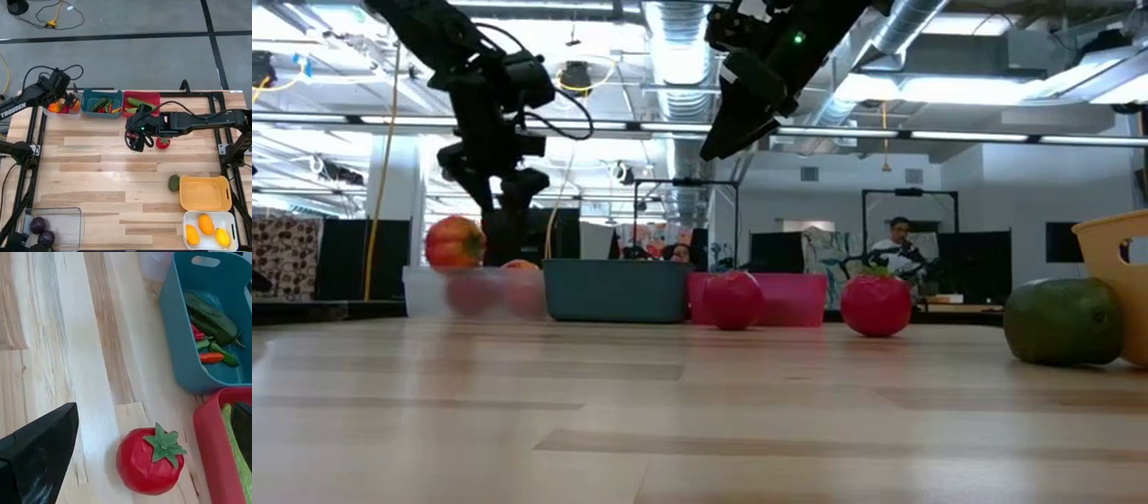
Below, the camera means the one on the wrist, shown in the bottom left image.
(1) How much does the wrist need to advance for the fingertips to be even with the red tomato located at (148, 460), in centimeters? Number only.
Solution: 8.1
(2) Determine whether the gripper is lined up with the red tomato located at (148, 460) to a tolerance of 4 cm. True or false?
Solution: false
